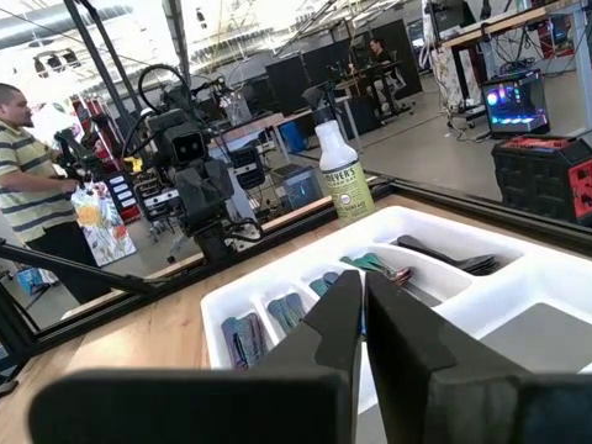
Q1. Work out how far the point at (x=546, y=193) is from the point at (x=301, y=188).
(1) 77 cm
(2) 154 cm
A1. 2

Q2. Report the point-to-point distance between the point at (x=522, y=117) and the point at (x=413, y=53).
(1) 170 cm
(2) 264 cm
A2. 2

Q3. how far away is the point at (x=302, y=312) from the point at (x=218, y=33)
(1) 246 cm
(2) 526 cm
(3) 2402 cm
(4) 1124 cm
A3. 2

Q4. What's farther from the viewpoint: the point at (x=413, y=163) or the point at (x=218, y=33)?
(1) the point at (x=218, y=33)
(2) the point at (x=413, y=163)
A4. 1

